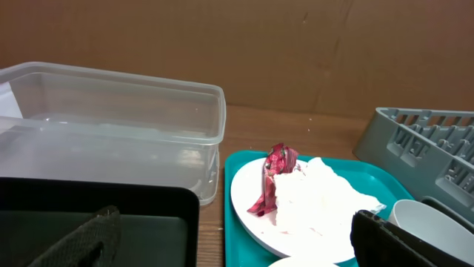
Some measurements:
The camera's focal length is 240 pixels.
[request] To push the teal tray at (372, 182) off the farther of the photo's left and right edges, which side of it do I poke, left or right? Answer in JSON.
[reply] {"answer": "right"}
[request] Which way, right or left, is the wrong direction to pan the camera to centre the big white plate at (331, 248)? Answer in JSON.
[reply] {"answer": "left"}
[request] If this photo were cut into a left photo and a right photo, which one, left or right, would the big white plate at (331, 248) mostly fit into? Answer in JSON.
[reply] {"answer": "right"}
